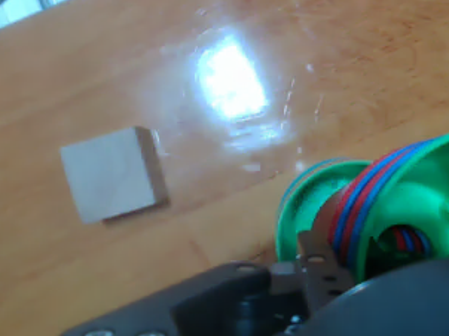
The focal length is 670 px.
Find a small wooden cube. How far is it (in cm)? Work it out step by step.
Pixel: (112, 162)
Opposite edges: (70, 186), (158, 162)
Size in the image = sqrt((158 - 70)^2 + (186 - 162)^2) = 91 px
Actual size: about 5.6 cm
Depth = focal length * actual size / size in the image = 670 * 5.6 / 91 = 41.2 cm
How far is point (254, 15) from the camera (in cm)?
45.4
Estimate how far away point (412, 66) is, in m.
0.444
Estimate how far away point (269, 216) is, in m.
0.442
